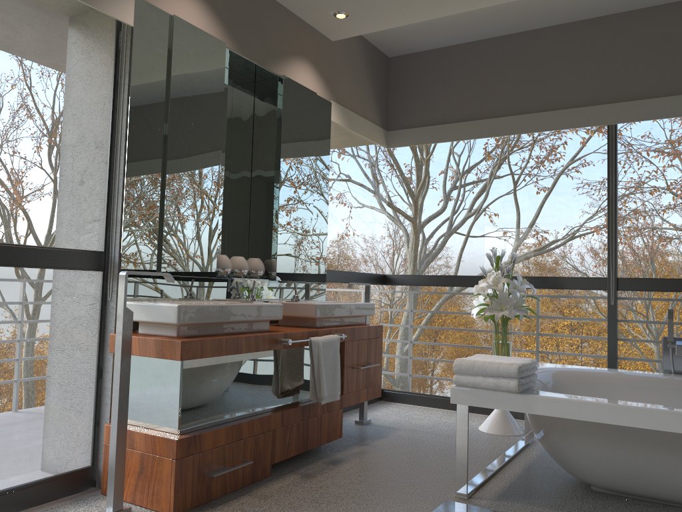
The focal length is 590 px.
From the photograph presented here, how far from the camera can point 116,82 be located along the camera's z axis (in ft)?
9.27

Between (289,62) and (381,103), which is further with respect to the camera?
(381,103)

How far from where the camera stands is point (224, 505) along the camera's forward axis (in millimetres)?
2540

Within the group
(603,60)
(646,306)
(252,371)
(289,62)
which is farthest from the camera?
(646,306)

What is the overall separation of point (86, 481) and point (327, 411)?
130 centimetres

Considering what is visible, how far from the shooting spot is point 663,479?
258 centimetres

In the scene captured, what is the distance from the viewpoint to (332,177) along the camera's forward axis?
6602 millimetres

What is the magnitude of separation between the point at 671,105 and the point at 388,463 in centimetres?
307

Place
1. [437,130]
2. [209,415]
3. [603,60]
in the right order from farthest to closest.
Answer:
1. [437,130]
2. [603,60]
3. [209,415]

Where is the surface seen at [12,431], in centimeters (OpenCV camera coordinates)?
(-354, 195, 638)

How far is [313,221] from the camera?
4.14m

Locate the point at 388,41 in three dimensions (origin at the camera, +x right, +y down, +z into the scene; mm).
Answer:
(394, -1727, 4884)

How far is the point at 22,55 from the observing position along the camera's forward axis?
23.3ft

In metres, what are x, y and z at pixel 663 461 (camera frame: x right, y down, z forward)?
(1.39, 0.91, 2.55)

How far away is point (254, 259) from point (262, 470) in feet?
4.26

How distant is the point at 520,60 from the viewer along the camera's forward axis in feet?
15.2

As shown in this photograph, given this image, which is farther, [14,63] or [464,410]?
[14,63]

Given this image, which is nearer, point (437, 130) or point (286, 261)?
point (286, 261)

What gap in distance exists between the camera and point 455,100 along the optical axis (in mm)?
4883

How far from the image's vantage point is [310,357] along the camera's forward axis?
3147 mm

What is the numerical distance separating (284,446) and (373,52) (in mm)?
3338

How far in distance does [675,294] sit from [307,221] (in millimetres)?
34408

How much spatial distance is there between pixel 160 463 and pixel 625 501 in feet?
6.91
